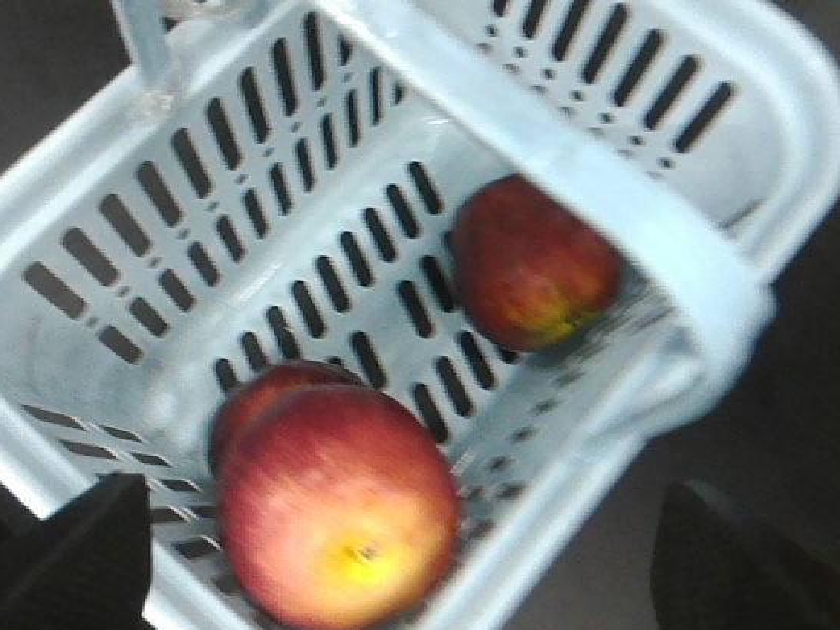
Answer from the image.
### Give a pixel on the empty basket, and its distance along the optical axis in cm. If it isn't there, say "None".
None

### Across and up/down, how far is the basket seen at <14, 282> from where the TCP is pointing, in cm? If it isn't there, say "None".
left by 12.0 and up by 0.5

